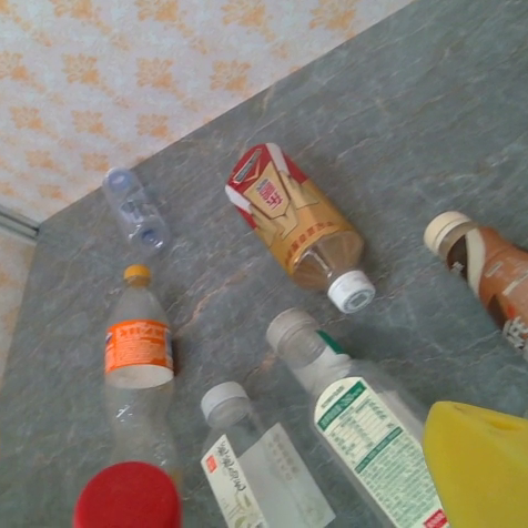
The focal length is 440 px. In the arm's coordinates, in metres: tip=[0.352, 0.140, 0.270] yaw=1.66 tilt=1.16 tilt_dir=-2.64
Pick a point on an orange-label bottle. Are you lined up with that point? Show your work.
Orange-label bottle: at (139, 351)
Where the gripper would land if lowered vertically: (500, 482)
Error right in the picture ≈ -0.264 m
Error up in the picture ≈ 0.127 m
Picture right, in the arm's axes = (cos(yaw), sin(yaw)) = (cos(1.66), sin(1.66)) = (-0.089, 0.996)
Picture up, in the arm's axes = (-sin(yaw), cos(yaw)) = (-0.996, -0.089)
Move = error right * picture right + error up * picture up = -0.264 * (-0.089, 0.996) + 0.127 * (-0.996, -0.089) = (-0.103, -0.274) m
New position = tip + move = (0.352, 0.140) + (-0.103, -0.274) = (0.249, -0.134) m
Distance to move = sqrt((-0.103)^2 + (-0.274)^2) = 0.293 m
Lined up (within 0.02 m)? 0.293 >= 0.02, so no
